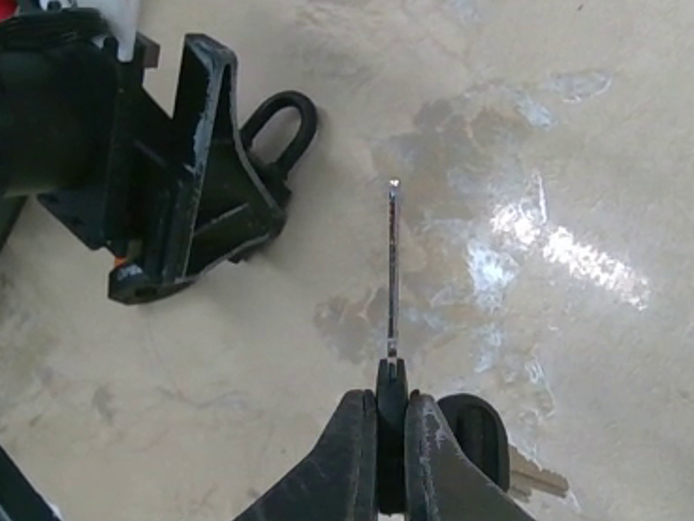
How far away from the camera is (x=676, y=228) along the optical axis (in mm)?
275

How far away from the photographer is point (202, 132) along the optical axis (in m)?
0.288

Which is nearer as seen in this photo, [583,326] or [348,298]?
[583,326]

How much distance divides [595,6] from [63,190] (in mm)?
235

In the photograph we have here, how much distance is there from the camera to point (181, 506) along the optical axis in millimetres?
373

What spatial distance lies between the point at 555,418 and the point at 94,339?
28.0cm

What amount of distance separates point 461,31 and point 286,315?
0.159m

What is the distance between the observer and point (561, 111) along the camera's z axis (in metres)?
0.314

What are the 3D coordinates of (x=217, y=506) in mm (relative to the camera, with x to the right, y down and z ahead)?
(-64, 121, 361)

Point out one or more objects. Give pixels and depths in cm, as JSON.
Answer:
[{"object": "thin key", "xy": [392, 281], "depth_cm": 33.6}]

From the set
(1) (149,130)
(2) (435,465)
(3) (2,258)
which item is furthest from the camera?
(3) (2,258)

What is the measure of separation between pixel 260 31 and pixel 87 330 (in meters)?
0.200

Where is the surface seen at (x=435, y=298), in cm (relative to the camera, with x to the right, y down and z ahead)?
(3.9, 1.7, 32.4)

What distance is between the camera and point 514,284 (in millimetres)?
305

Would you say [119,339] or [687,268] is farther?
[119,339]

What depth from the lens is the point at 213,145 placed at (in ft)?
1.006

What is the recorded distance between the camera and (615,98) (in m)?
0.302

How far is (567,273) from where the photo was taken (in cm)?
29.4
